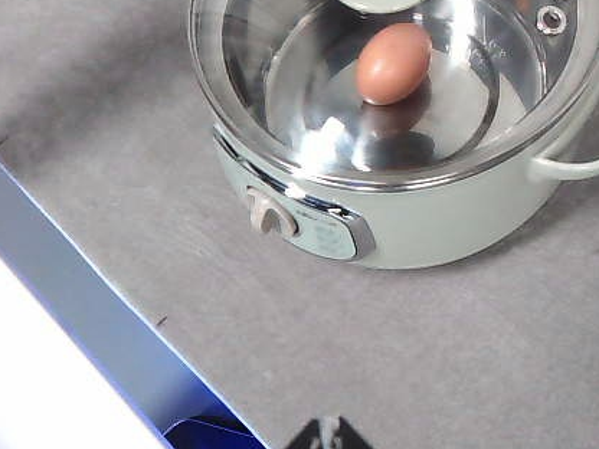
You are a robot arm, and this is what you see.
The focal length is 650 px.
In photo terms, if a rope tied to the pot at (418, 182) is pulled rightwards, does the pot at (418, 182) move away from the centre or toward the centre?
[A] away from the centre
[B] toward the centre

A

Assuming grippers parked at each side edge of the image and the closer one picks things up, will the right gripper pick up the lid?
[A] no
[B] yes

B

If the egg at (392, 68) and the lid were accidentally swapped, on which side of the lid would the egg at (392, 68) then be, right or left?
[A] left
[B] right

B

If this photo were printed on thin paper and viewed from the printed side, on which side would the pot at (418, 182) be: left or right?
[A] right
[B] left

A

